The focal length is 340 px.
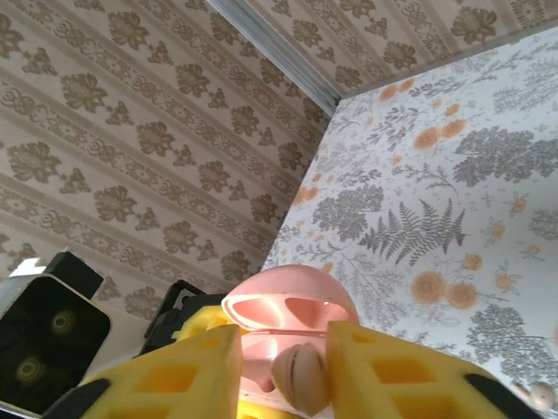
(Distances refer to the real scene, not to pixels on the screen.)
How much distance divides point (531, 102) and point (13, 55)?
0.74 m

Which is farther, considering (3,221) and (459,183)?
(3,221)

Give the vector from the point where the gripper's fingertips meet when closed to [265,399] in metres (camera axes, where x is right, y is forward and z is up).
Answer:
(-0.006, 0.006, -0.020)

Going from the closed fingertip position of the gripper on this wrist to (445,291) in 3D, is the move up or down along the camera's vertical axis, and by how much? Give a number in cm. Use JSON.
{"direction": "down", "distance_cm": 5.7}

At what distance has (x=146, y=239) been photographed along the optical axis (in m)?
0.64

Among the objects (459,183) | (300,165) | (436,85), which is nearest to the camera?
(459,183)

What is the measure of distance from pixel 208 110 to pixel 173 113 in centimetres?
7.3

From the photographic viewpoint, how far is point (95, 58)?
583mm

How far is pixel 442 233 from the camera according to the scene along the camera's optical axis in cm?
42.0

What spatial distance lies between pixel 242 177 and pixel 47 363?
63.3cm

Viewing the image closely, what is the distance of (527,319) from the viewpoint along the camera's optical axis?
0.31 meters

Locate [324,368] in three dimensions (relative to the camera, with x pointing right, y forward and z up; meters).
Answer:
(0.012, 0.095, -0.044)

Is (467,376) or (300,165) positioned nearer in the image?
(467,376)

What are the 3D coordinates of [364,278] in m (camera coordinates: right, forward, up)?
(0.116, 0.478, -0.096)

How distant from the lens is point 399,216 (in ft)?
1.59

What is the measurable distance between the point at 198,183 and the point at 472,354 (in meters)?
0.54

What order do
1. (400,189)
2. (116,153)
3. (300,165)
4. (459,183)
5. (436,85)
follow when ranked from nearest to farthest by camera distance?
(459,183) < (400,189) < (436,85) < (116,153) < (300,165)

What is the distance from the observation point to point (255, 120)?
2.484ft

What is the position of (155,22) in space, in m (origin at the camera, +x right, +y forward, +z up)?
(-0.237, 0.635, 0.352)

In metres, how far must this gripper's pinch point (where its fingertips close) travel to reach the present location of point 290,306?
0.01

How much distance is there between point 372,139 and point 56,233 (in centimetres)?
57.2

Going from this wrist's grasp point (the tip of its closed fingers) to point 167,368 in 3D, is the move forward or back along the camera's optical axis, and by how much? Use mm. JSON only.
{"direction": "back", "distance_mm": 22}

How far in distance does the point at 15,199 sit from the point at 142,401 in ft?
2.03

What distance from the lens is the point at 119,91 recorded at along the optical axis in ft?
1.99

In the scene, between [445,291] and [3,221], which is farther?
[3,221]

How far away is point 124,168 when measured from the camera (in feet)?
2.02

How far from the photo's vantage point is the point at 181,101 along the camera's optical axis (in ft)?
2.19
